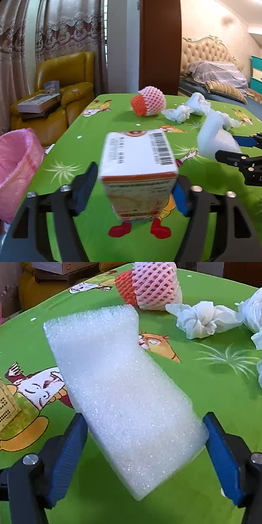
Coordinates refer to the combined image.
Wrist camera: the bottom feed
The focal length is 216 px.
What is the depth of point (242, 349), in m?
0.236
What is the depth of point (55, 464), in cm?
7.2
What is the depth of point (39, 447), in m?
0.153
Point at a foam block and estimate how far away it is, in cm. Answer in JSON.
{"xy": [124, 392], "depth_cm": 10.9}
